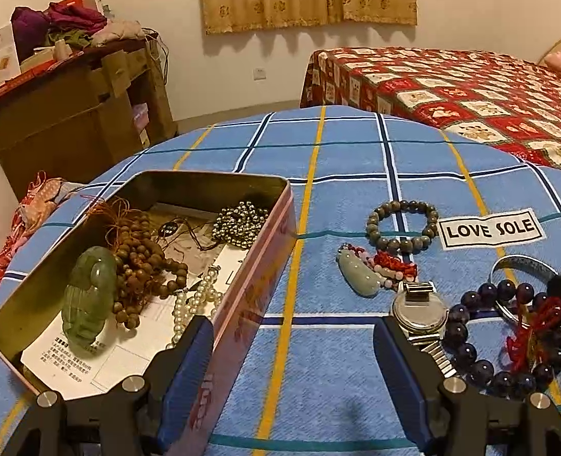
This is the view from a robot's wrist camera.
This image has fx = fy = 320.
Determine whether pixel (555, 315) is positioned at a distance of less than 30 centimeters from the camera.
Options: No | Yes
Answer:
Yes
